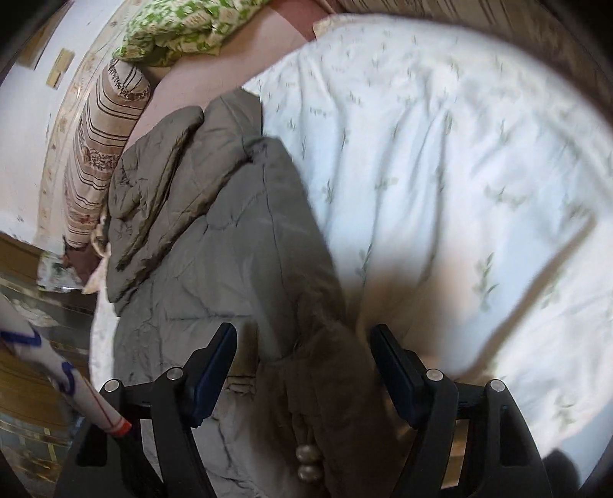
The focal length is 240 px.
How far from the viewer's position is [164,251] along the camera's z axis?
0.903 ft

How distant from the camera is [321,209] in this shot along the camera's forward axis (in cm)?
13.5

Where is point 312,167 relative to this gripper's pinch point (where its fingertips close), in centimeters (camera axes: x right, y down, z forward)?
(0.5, -10.4, 2.6)

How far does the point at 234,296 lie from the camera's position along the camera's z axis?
15.4 centimetres

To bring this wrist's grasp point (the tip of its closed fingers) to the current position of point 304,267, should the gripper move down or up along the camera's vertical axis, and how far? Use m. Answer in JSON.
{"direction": "up", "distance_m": 0.035}

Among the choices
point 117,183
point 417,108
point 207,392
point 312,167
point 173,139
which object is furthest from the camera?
point 117,183

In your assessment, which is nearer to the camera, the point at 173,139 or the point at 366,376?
the point at 366,376

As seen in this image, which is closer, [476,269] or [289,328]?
[476,269]

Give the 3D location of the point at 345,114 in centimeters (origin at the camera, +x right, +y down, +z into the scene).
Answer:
(3.2, -11.4, 15.1)

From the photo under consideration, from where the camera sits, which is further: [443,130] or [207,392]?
[443,130]

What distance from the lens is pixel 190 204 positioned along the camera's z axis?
23.3 centimetres

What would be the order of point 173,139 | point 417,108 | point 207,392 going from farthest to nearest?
point 173,139 → point 417,108 → point 207,392

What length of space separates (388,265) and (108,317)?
2.520 ft

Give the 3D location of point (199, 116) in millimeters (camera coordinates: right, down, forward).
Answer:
(-140, -199, 248)

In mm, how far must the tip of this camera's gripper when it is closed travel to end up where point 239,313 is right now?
47

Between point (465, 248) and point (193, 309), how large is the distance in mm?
195

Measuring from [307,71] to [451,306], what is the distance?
13.10 inches

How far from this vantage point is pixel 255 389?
118 mm

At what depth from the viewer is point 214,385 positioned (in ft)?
0.240

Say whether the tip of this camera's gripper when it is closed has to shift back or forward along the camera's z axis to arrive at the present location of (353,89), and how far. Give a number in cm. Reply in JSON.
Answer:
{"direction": "forward", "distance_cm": 3.1}

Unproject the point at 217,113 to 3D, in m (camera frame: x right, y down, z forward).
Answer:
(-0.109, -0.193, 0.242)

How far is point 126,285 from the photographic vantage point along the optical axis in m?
0.320

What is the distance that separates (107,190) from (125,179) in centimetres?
50.3

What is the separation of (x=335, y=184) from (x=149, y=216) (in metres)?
0.260

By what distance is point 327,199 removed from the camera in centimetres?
13.4

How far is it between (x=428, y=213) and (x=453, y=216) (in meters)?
0.012

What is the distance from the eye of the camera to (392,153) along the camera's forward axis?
110mm
